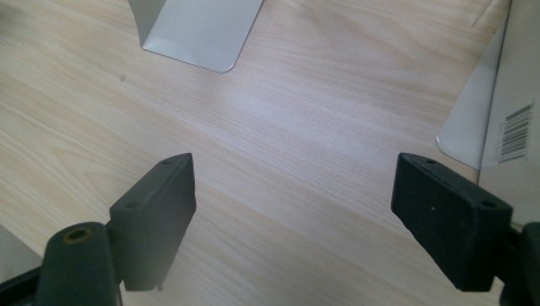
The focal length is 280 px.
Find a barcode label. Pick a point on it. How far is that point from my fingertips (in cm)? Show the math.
Where the fingertips would meet: pixel (291, 168), depth ≈ 11.2 cm
Barcode label: pixel (517, 120), depth ≈ 13.3 cm
Ahead = object depth - fingertip depth = 13.3 - 11.2 = 2.1 cm
Right of the fingertips ≈ 11.2 cm
Down from the fingertips ≈ -2.2 cm
Straight-line distance = sqrt(ahead^2 + right^2 + down^2) = sqrt(2.1^2 + 11.2^2 + (-2.2)^2) = 11.6 cm
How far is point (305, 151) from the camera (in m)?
0.184
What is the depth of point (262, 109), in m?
0.196
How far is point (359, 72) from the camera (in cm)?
18.8
